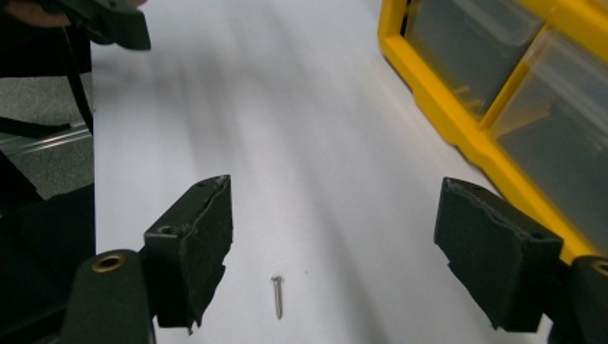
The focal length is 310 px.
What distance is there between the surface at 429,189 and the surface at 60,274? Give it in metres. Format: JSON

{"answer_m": 0.304}

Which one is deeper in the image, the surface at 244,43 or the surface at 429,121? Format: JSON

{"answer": "surface at 244,43"}

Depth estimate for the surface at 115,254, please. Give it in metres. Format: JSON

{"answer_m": 0.066}

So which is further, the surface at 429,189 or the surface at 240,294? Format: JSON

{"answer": "surface at 429,189"}

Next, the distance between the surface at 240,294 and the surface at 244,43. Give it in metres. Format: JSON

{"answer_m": 0.250}

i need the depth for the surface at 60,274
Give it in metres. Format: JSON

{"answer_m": 0.257}

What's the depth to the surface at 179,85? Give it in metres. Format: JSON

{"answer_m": 0.300}

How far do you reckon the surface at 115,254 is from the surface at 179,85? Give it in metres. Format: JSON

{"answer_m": 0.267}

